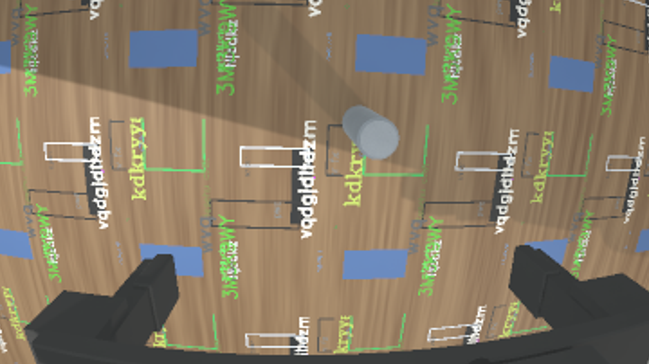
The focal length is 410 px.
Which lies at a shorter distance from the camera: the spot at pixel (637,79) or the cylinder at (370,132)?
1: the cylinder at (370,132)
2: the spot at pixel (637,79)
1
Which lies at a shorter distance from the camera: the spot at pixel (331,107) or the spot at pixel (364,331)?
1: the spot at pixel (331,107)
2: the spot at pixel (364,331)
1
please estimate depth for the spot at pixel (471,156)
1: 113.1 centimeters
2: 58.6 centimeters
3: 218.5 centimeters
4: 30.3 centimeters
4
Quick check: how far is the cylinder at (370,132) from the spot at pixel (592,6)?
1: 24.4 centimeters
2: 13.4 centimeters
3: 7.3 centimeters
1
camera to the spot at pixel (592,6) distance pls
1: 27.6 centimeters
2: 58.1 centimeters
1
What depth does the camera see the spot at pixel (411,96) at?
1: 119.4 centimeters
2: 28.6 centimeters
3: 243.9 centimeters
4: 58.5 centimeters
2
Depth estimate for the spot at pixel (415,166), please.
1: 19.8 centimeters
2: 30.1 centimeters
2
